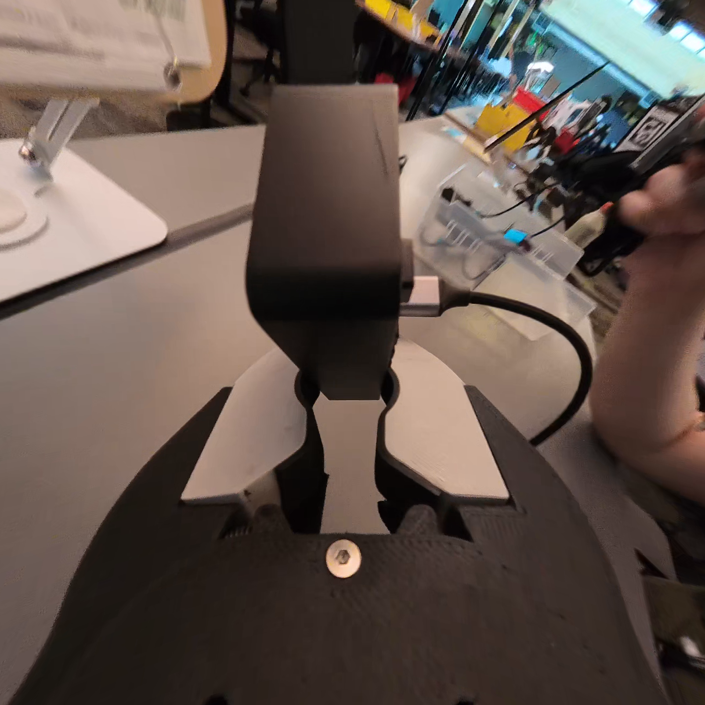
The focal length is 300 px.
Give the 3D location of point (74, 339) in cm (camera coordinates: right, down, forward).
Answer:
(-19.9, -0.9, 21.2)

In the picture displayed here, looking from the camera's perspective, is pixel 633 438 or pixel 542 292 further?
pixel 542 292

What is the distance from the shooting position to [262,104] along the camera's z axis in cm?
235.4

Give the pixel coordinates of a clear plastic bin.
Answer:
(507, 259)

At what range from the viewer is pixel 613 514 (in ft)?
1.112

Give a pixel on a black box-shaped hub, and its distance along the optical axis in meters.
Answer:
(328, 214), 0.046 meters

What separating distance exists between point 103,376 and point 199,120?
2.098 meters

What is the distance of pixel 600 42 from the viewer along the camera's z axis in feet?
14.239

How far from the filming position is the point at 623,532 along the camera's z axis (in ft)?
1.078

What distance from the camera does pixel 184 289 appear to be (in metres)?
0.273

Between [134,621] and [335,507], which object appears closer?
[134,621]

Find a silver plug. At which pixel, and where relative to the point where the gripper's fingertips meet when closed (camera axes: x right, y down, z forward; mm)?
(423, 297), offset (26, -11, -36)

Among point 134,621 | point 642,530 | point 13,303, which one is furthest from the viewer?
point 642,530

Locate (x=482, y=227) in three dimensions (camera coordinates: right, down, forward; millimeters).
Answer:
(185, -179, 421)

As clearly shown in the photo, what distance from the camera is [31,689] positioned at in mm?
40

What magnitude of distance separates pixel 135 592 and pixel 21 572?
0.561 ft

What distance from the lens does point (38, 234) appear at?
0.241 meters

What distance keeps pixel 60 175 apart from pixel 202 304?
0.616ft

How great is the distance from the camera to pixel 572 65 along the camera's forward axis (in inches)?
180.28

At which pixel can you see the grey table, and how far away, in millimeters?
[114,381], 207 millimeters

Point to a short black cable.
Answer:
(585,367)

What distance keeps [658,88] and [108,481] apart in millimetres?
7301
